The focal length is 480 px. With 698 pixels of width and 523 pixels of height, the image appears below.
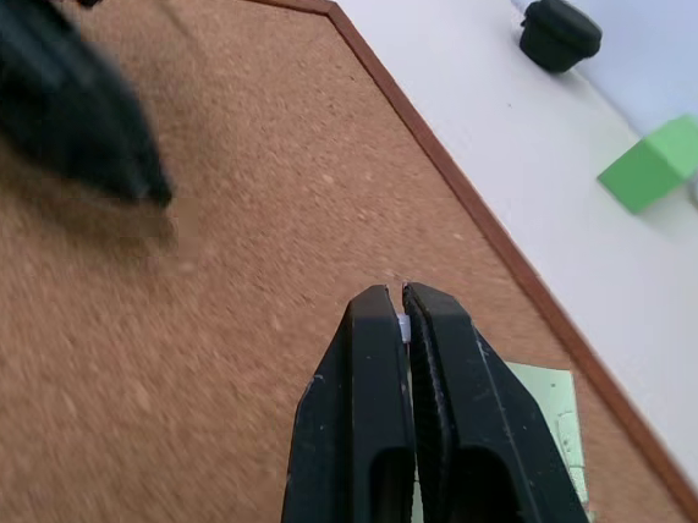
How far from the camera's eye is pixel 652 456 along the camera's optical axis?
22.0cm

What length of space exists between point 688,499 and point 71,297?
0.264 metres

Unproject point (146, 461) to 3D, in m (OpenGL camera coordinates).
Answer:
(-0.051, -0.051, -0.121)

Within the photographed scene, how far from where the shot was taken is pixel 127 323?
139mm

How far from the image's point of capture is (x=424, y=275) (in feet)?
0.709

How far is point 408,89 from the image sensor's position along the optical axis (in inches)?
13.62

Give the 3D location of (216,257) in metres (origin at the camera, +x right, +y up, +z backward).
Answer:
(-0.046, 0.002, -0.167)

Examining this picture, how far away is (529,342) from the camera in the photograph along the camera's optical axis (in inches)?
8.85

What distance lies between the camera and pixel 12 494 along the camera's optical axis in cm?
10.5

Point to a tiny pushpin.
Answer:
[402,325]

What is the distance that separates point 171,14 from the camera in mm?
239

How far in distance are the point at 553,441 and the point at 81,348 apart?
12.0 cm

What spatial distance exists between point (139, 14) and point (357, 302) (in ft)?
0.701

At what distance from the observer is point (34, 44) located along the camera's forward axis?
12.7cm

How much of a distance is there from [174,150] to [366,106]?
130 millimetres

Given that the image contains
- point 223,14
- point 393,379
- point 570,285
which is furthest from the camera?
point 570,285

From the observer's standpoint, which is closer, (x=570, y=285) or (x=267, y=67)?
(x=267, y=67)

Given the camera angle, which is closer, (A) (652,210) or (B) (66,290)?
(B) (66,290)
